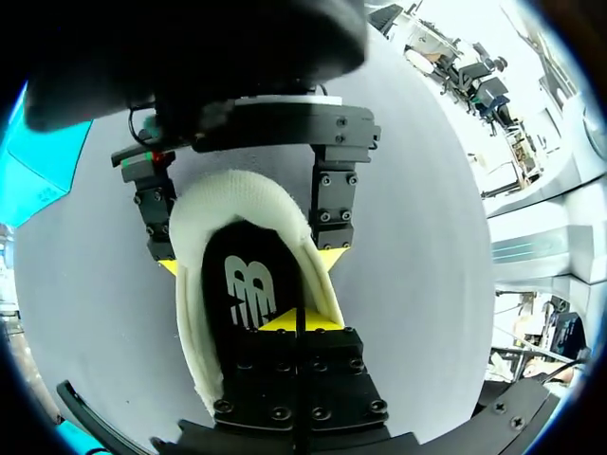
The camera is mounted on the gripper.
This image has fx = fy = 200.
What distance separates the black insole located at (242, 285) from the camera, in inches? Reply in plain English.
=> The camera sees the black insole located at (242, 285) at a depth of 4.6 in.
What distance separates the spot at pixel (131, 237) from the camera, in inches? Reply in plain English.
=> The camera sees the spot at pixel (131, 237) at a depth of 5.3 in.
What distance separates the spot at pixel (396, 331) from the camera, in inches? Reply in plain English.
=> The camera sees the spot at pixel (396, 331) at a depth of 7.0 in.
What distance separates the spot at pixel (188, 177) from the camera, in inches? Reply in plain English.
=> The camera sees the spot at pixel (188, 177) at a depth of 6.2 in.
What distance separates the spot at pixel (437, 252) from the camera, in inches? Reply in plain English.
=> The camera sees the spot at pixel (437, 252) at a depth of 8.2 in.
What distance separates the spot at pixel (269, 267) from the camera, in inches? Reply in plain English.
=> The camera sees the spot at pixel (269, 267) at a depth of 4.9 in.
